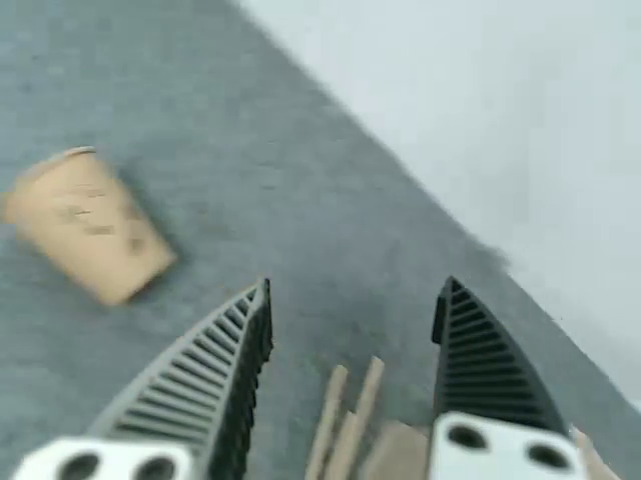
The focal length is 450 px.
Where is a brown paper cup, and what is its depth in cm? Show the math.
Pixel: (91, 239)
Endpoints: (50, 260), (129, 190)
Apparent size = sqrt((129 - 50)^2 + (260 - 190)^2) = 106 px
True size: about 6.6 cm
Distance = focal length * true size / apparent size = 450 * 6.6 / 106 = 28.0 cm
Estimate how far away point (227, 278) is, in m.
0.359
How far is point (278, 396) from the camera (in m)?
0.342
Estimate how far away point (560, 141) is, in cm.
34.8
